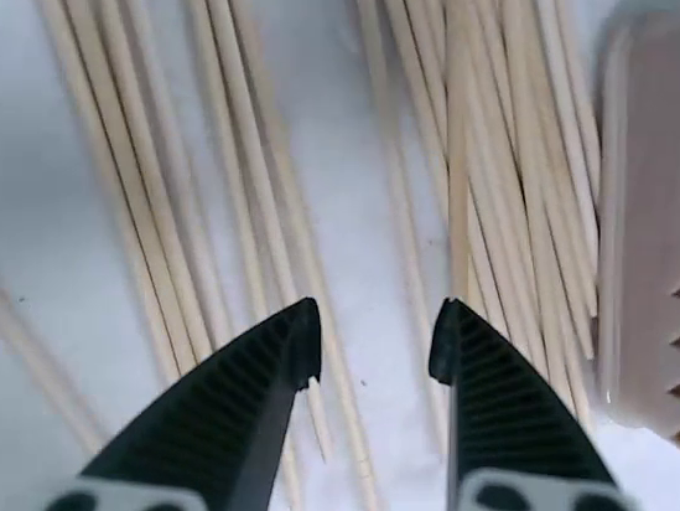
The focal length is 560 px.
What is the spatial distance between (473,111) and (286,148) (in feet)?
0.218

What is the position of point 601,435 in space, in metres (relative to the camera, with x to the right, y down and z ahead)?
(0.102, 0.070, 0.217)

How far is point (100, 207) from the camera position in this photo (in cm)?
17.8

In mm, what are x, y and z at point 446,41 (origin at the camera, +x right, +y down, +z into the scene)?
(36, -73, 190)

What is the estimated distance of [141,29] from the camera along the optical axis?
0.565 feet

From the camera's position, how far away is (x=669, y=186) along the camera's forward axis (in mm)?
188

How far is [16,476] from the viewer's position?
0.181m

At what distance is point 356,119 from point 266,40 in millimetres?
38

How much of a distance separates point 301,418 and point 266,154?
0.091m

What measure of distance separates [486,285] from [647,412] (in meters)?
0.075

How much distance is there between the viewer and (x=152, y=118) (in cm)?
17.7

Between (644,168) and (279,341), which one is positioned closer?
(279,341)

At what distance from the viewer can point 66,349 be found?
7.06 inches

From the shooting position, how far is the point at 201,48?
17.8 centimetres

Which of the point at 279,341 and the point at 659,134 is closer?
the point at 279,341

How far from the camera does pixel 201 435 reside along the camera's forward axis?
0.094 metres

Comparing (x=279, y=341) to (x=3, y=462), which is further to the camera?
(x=3, y=462)

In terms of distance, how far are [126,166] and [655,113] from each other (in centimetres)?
17.7

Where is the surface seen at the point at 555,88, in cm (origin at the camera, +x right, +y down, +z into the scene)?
(7.6, -5.9, 19.6)

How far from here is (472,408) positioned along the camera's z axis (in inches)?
3.85

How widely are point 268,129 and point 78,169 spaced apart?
6.0 centimetres
